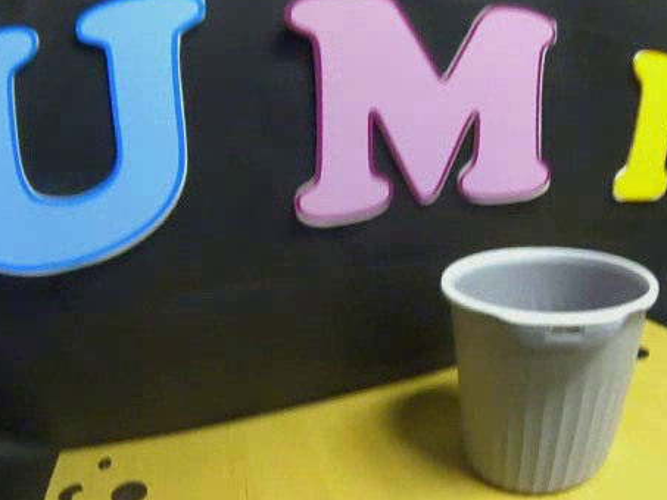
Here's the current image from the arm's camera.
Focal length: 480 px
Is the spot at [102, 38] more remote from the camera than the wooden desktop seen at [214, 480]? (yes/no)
no

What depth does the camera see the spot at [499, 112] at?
46.6 centimeters

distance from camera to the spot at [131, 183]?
37.3 centimeters

